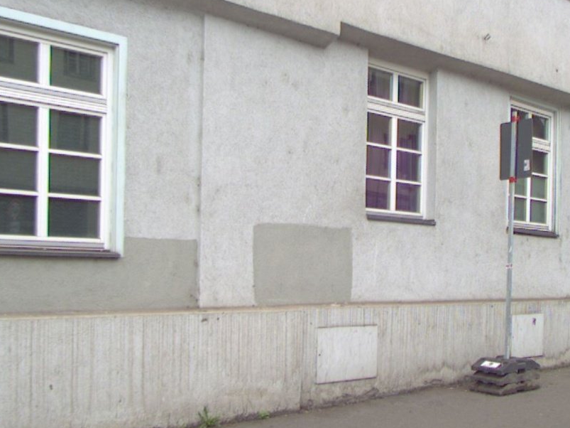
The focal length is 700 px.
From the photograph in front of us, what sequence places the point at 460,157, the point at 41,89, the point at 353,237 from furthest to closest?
the point at 460,157 > the point at 353,237 > the point at 41,89

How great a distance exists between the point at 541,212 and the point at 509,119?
207 cm

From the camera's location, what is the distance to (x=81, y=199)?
560 centimetres

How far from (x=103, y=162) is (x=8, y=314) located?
4.53 ft

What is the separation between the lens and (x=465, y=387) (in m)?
7.63

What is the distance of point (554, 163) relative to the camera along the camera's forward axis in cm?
968

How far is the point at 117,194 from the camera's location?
5694 mm

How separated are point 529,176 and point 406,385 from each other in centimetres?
357

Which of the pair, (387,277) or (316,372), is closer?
(316,372)

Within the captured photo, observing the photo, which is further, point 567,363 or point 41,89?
point 567,363

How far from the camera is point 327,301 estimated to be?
6.83 m

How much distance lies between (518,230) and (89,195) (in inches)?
221

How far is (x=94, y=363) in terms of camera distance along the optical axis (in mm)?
5279

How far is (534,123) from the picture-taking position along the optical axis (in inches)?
371

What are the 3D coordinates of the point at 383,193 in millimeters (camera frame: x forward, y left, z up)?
(8009, -1126, 224)

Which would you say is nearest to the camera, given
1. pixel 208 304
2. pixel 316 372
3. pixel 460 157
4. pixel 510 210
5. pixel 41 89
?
pixel 41 89

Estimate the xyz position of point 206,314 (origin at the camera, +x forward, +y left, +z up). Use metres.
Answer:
(5.90, 0.65, -0.82)

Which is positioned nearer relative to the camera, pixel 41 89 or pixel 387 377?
pixel 41 89

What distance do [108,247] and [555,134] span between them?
665 centimetres

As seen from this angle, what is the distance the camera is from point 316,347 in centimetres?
664

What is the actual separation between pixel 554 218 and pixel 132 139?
6.32 metres

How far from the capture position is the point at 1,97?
528cm

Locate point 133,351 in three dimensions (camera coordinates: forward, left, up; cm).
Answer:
(548, 118, -104)
